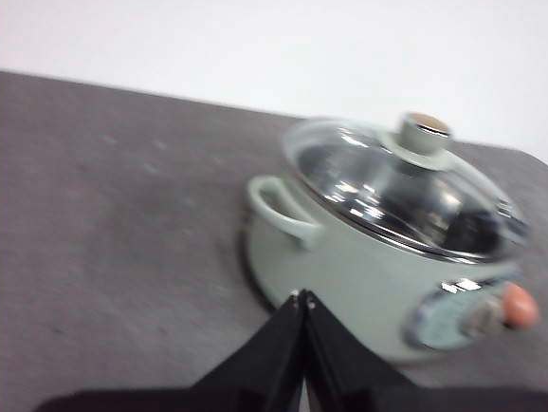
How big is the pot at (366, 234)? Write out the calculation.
True size ≈ 26.3 cm
Edges: (245, 245), (527, 231)
Size in pixels = √((527 − 245)² + (245 − 231)²) = 282 px
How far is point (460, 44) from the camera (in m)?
0.902
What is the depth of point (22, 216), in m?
0.412
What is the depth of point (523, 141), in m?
1.134
